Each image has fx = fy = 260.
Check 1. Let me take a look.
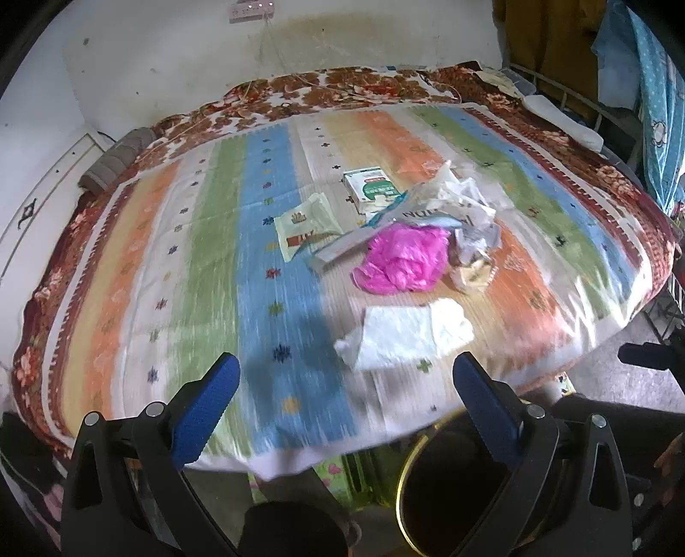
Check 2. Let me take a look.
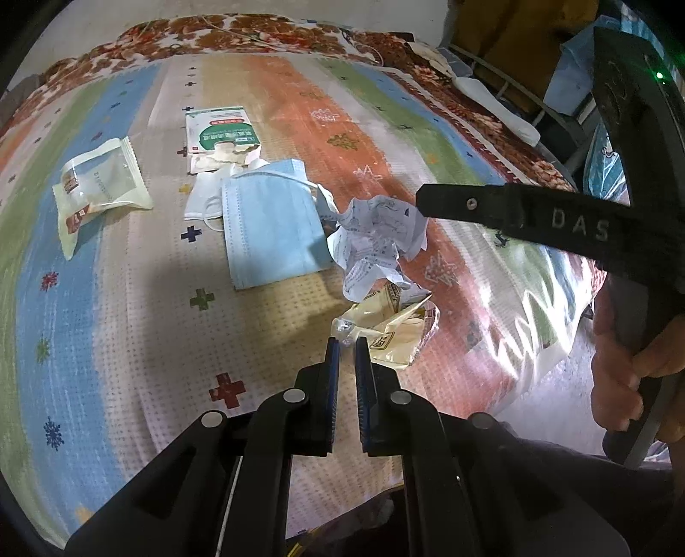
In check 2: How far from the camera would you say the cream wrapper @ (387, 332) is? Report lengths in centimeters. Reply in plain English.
The estimated depth of the cream wrapper @ (387, 332) from the camera is 14.3 centimeters.
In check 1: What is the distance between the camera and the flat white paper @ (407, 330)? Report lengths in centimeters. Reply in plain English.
The distance between the camera and the flat white paper @ (407, 330) comes out to 26.4 centimeters.
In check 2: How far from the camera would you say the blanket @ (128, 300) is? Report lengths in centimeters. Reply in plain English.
From the lens, the blanket @ (128, 300) is about 12.9 centimeters away.
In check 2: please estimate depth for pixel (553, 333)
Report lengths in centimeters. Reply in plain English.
In camera coordinates, pixel (553, 333) has a depth of 27.1 centimeters.
